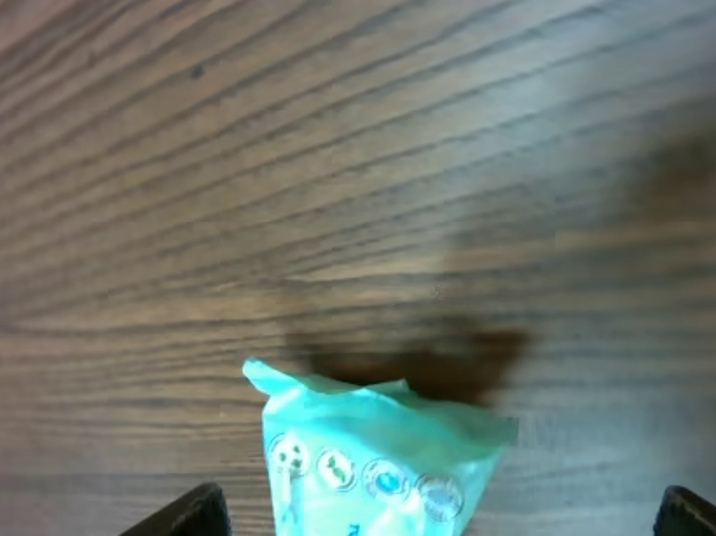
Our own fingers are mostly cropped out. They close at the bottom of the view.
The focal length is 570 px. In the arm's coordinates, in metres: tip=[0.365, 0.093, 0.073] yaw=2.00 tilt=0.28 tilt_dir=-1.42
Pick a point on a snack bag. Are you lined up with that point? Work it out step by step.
Snack bag: at (383, 454)
Where the gripper would land: (511, 336)
Gap right in the picture: about -0.026 m
Gap up in the picture: about -0.020 m
Picture right, in the arm's axes = (cos(yaw), sin(yaw)) = (cos(2.00), sin(2.00)) = (-0.416, 0.909)
Picture up, in the arm's axes = (-sin(yaw), cos(yaw)) = (-0.909, -0.416)
Move = gap right * picture right + gap up * picture up = -0.026 * (-0.416, 0.909) + (-0.020) * (-0.909, -0.416) = (0.029, -0.015) m
Goal = tip + move = (0.365, 0.093) + (0.029, -0.015) = (0.394, 0.078) m
Length of the move = sqrt(0.029^2 + (-0.015)^2) = 0.033 m
Lined up (within 0.02 m)? 0.033 >= 0.02, so no
